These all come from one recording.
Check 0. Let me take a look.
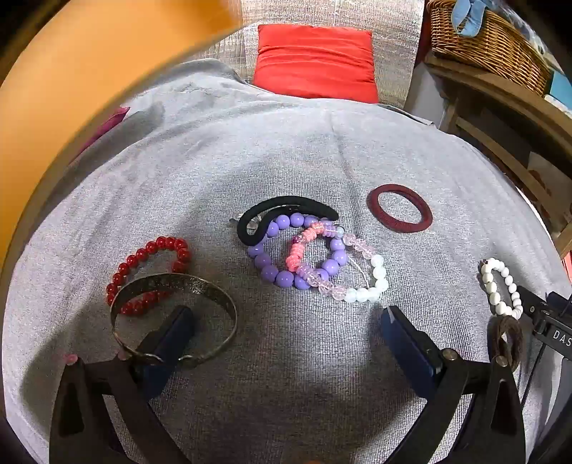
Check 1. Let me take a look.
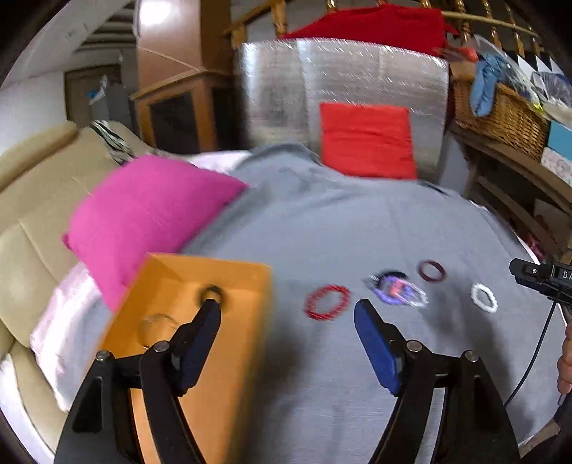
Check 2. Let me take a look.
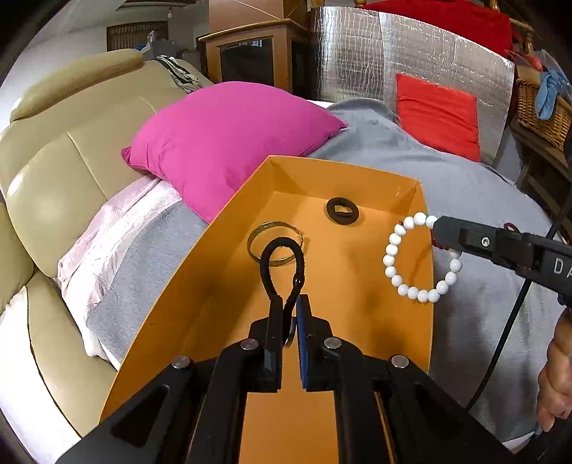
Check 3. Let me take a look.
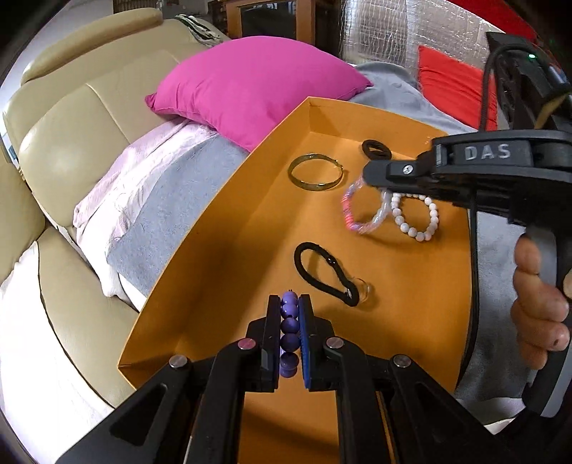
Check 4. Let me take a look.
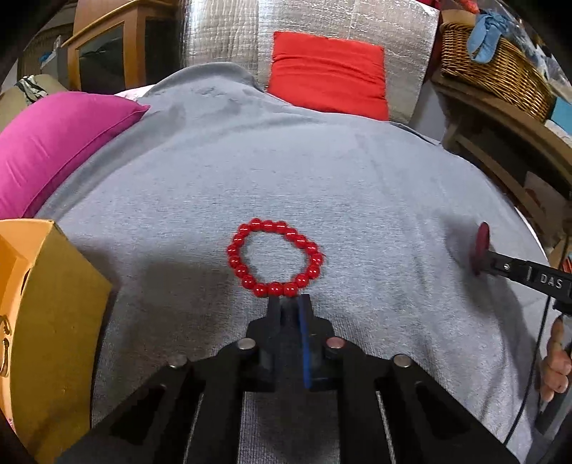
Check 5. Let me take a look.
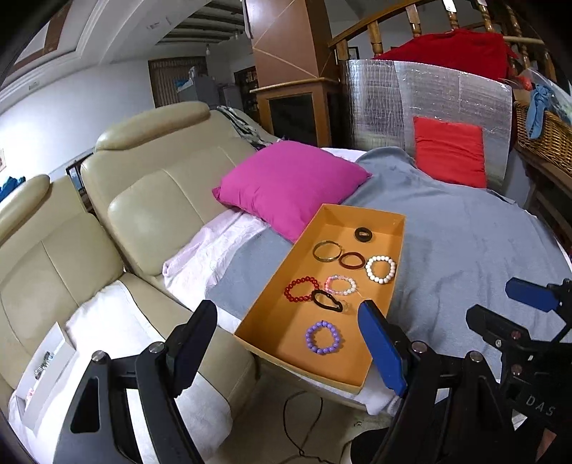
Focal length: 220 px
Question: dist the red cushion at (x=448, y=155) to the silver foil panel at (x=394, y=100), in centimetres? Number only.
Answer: 42.1

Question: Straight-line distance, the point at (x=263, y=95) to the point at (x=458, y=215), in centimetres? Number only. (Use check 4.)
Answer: 46.2

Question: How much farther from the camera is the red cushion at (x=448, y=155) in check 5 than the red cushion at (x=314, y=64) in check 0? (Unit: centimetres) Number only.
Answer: 27.8

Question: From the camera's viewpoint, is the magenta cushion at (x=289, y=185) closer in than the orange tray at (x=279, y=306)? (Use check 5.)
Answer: No.

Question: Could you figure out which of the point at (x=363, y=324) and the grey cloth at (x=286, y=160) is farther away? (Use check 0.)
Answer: grey cloth at (x=286, y=160)

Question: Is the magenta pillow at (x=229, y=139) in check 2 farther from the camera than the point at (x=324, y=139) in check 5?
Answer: No.

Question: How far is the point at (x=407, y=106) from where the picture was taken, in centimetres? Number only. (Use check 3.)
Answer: 43.2

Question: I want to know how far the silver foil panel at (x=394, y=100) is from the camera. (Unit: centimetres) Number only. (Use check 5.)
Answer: 88.8

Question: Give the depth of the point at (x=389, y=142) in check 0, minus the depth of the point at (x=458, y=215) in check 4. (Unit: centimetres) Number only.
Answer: 5.2

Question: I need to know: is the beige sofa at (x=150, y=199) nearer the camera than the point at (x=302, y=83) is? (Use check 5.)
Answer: Yes.

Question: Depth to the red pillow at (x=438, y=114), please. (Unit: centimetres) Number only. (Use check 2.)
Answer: 61.1

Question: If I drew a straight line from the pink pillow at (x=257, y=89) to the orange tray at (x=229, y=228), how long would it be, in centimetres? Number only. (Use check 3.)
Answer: 21.2

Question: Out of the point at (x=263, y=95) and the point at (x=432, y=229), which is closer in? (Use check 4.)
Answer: point at (x=432, y=229)

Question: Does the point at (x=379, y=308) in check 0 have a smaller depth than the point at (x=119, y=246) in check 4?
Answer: Yes.

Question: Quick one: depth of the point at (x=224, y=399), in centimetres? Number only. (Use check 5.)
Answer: 32.1

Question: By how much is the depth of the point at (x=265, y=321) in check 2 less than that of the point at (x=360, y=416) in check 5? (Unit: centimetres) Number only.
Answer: 35.6

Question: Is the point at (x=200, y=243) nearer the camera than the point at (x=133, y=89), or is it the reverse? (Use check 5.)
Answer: point at (x=200, y=243)

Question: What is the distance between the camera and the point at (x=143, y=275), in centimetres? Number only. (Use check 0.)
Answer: 12.1

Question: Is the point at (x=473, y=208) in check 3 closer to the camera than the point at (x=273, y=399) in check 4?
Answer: No.

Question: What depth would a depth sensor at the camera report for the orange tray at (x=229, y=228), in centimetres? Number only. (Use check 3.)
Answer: 18.9

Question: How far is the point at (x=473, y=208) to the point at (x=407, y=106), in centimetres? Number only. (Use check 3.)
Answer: 50.7

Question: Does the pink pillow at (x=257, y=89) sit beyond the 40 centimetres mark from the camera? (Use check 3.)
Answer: No.

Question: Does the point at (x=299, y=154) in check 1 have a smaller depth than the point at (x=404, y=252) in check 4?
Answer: No.

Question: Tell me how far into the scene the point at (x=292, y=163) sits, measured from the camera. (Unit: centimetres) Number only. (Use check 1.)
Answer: 62.9

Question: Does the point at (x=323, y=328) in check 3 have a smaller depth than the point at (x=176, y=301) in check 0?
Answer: Yes.

